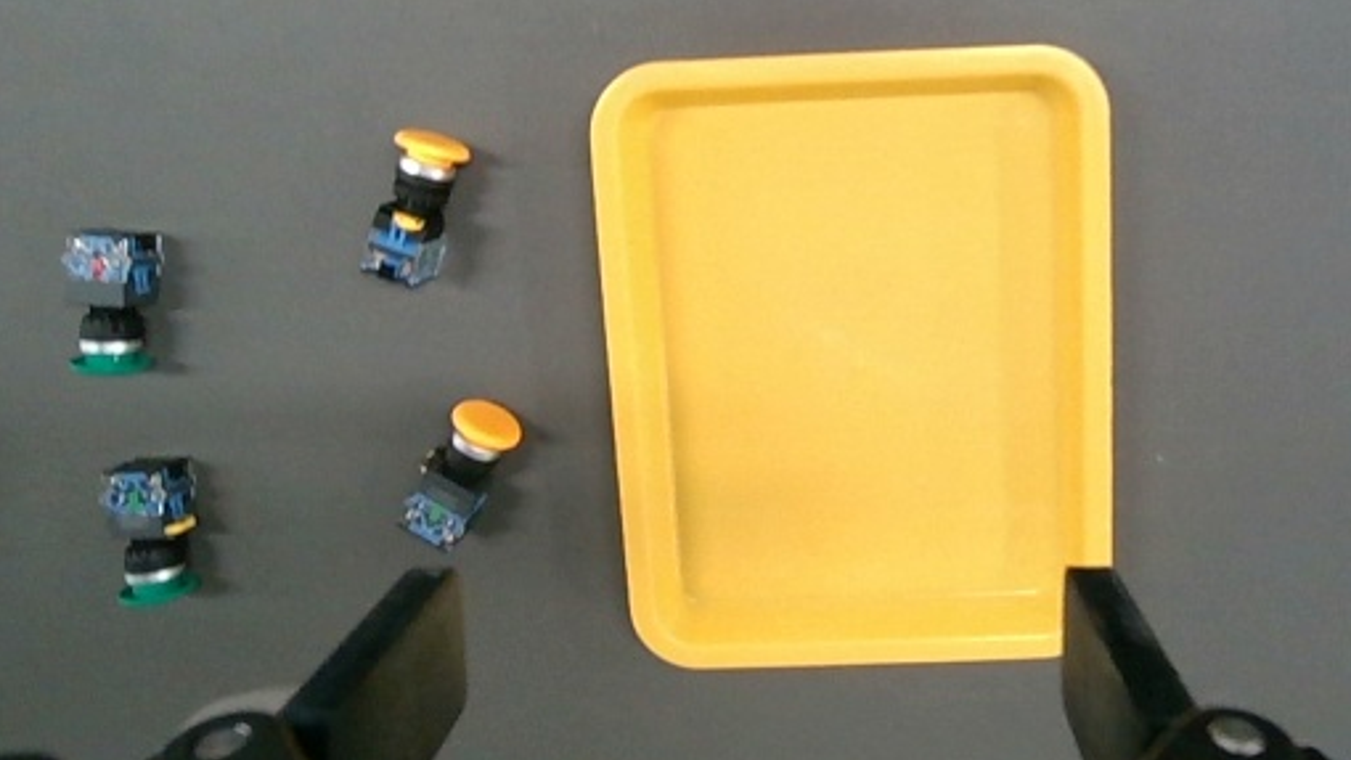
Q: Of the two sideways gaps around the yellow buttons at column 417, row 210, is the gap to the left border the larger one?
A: No
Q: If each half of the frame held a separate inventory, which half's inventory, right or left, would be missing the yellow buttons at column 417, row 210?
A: Right
